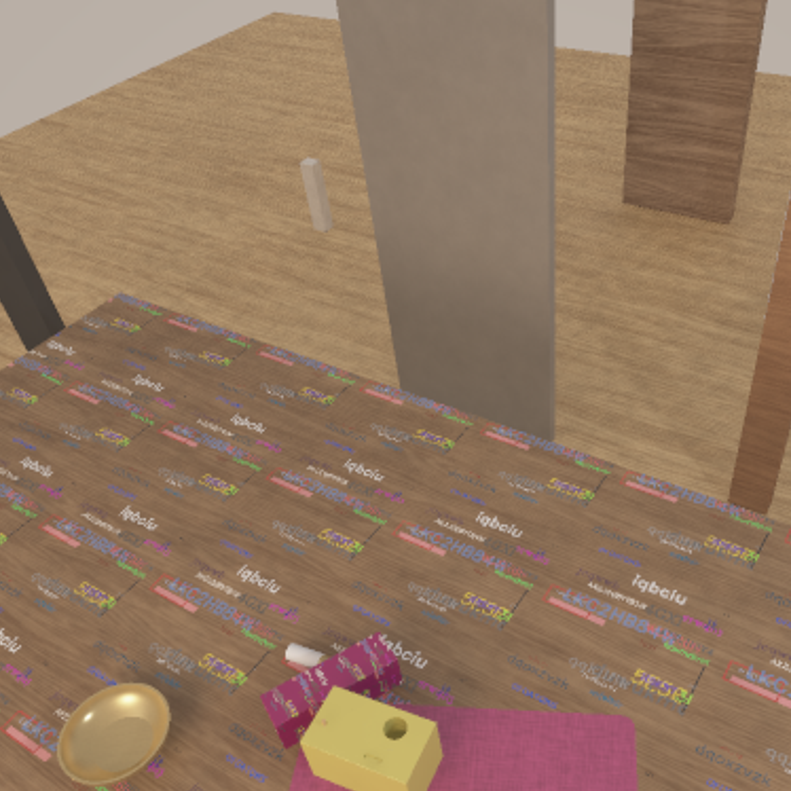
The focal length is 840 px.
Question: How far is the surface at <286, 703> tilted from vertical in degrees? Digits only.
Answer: 90

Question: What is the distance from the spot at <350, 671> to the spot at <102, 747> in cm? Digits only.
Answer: 30.5

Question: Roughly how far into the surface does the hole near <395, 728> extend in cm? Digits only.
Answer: 2.8

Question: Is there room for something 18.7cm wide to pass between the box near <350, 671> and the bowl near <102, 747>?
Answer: No

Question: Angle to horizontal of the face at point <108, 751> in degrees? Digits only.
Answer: 0

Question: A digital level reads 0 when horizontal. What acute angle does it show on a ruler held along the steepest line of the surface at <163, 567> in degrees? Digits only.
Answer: 0

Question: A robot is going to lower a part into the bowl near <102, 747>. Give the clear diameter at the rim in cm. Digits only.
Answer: 12.0

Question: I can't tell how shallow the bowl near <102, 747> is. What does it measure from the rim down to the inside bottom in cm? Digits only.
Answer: 2.9

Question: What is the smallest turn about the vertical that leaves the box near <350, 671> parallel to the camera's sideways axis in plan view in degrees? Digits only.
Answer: 28

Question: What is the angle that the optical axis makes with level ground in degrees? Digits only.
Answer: 38

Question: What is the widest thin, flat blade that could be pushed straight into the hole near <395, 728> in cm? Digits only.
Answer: 2.6

